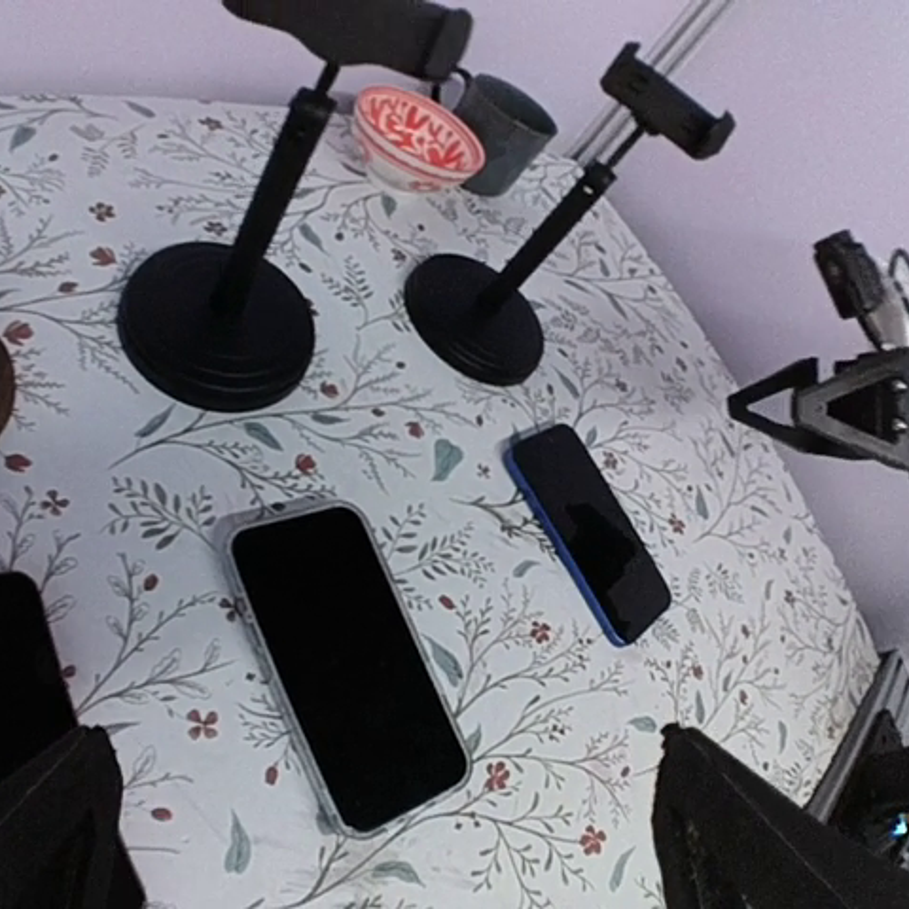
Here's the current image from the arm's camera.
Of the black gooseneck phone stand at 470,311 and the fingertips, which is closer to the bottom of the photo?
The fingertips
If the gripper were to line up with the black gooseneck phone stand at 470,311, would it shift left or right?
Right
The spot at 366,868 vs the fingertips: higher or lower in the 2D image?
Lower
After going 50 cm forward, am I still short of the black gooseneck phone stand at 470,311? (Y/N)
N
